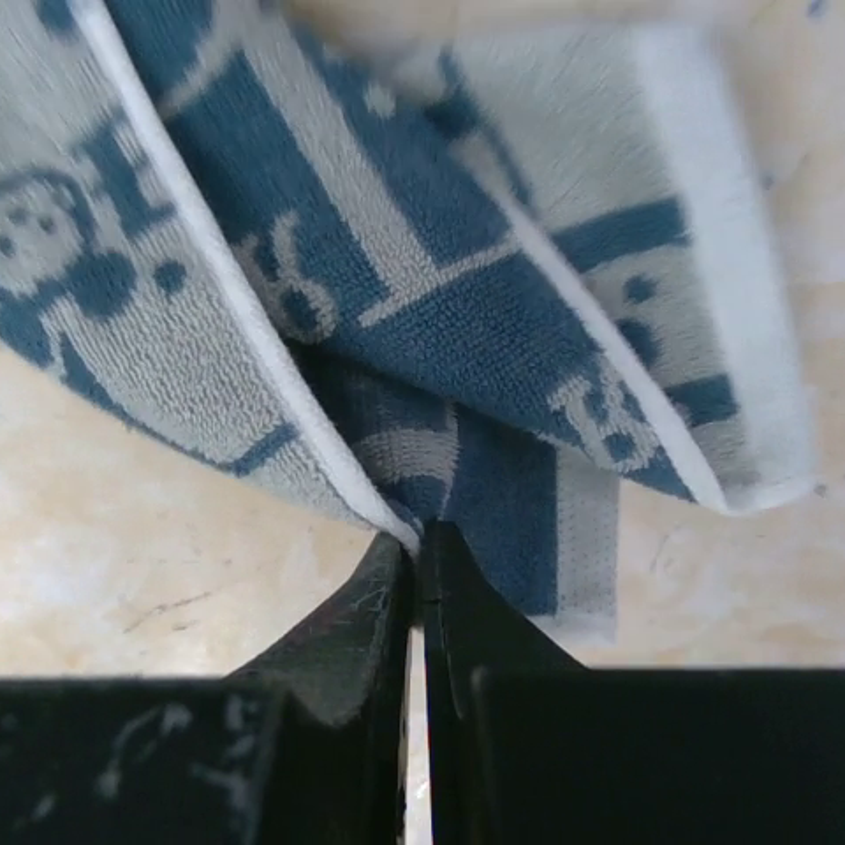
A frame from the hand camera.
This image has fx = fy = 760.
What advance is still needed to bring the fingertips level with the towel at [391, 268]? Roughly is fine. Tell me briefly. Answer: Roughly 52 millimeters.
Give the lateral move that would center the gripper on the towel. Roughly is fine. Tell me briefly. Answer: Estimate: 8 millimeters to the left.
